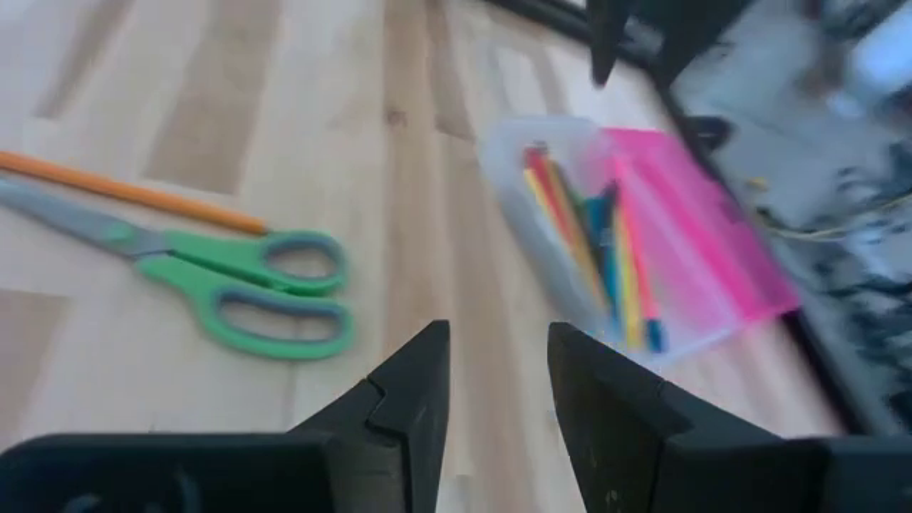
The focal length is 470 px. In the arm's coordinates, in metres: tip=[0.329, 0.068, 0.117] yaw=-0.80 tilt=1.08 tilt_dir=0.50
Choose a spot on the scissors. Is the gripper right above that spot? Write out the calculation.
Scissors: pixel (234, 285)
Going straight down, the gripper lands at: (345, 466)
Error right in the image ~ -0.067 m
Error up in the image ~ 0.073 m
Image right, in the arm's axes = (cos(yaw), sin(yaw)) = (cos(-0.80), sin(-0.80)) = (0.697, -0.717)
Image up, in the arm's axes = (-sin(yaw), cos(yaw)) = (0.717, 0.697)
Move = error right * image right + error up * image up = -0.067 * (0.697, -0.717) + 0.073 * (0.717, 0.697) = (0.006, 0.099) m
New position = tip + move = (0.329, 0.068) + (0.006, 0.099) = (0.335, 0.167) m
Distance to move = sqrt(0.006**2 + 0.099**2) = 0.099 m
Lined up (within 0.02 m)? 0.099 >= 0.02, so no
